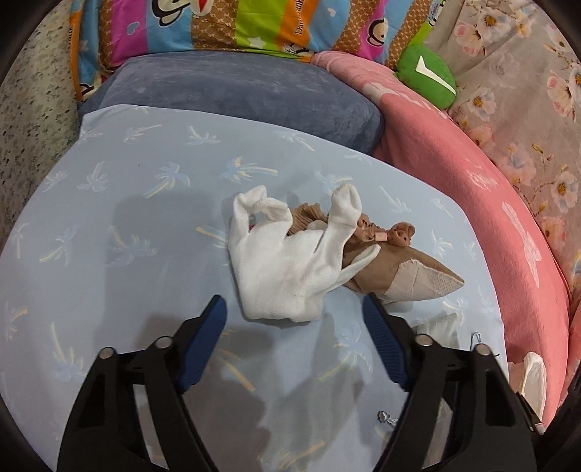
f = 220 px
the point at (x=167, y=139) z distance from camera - 21 cm.
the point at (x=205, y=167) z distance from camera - 20 cm.
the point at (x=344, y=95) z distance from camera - 50 cm.
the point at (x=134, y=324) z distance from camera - 11 cm.
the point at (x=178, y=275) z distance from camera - 14 cm.
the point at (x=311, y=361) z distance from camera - 13 cm.
